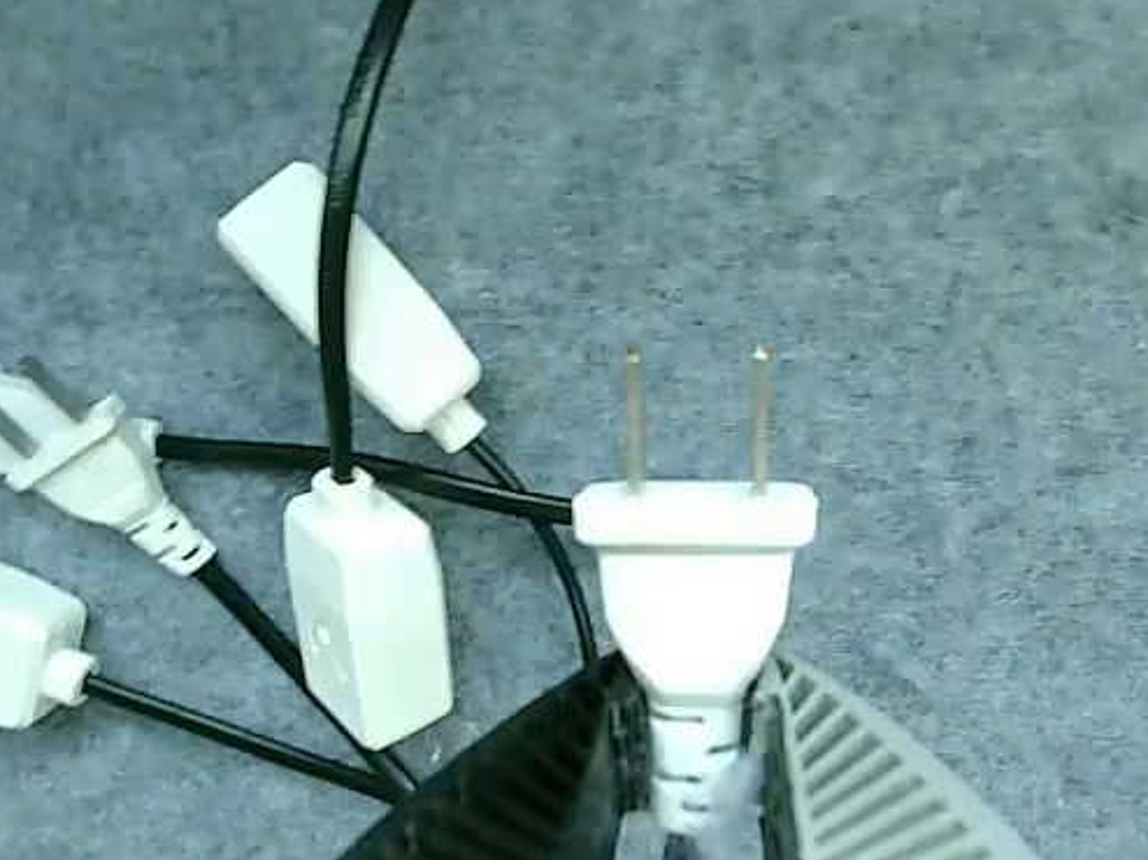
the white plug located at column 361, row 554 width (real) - 30 mm
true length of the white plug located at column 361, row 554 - 55 mm
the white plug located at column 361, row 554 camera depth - 197 mm
